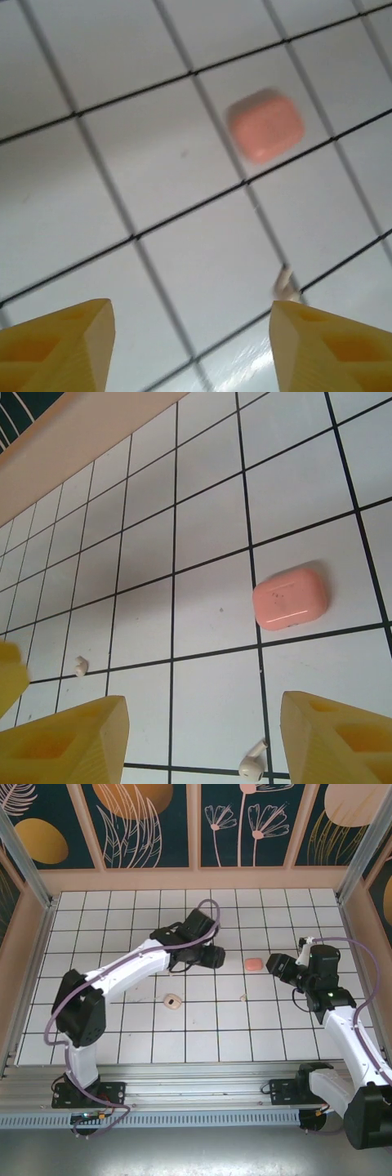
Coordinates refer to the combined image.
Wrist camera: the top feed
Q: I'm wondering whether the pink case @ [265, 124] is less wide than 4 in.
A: Yes
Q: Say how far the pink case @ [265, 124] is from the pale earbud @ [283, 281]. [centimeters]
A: About 12.6 cm
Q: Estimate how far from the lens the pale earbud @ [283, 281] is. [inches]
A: About 10.3 in
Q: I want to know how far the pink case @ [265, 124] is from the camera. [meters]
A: About 0.254 m
